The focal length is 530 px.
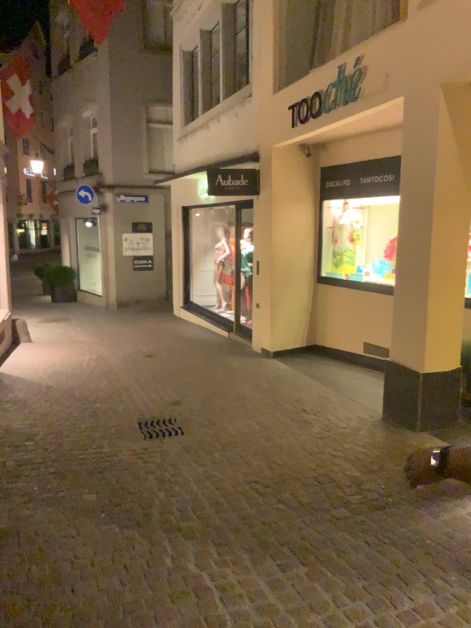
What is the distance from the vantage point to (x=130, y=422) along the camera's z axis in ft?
15.5

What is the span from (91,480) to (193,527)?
940 mm

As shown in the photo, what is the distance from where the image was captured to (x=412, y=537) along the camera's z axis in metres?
2.78

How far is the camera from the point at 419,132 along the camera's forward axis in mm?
4090

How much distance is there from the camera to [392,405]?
4.52m

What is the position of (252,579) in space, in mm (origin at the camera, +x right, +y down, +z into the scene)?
(86, 1283, 2486)

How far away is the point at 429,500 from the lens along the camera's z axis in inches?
124

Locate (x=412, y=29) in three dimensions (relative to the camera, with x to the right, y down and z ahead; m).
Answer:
(1.39, -2.17, 4.12)

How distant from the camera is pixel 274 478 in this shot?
3.53 m

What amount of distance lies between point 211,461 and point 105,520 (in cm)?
103

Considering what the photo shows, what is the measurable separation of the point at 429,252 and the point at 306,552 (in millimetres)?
2434

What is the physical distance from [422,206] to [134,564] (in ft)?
10.5

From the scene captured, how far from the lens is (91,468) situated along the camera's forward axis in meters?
3.72

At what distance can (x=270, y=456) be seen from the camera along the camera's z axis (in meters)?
3.91

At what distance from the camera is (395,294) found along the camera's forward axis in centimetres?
450

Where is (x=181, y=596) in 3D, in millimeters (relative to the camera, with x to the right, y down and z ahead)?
(-237, 1292, 2355)

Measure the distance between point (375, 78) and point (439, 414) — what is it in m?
2.89

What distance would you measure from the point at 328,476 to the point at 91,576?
1691mm
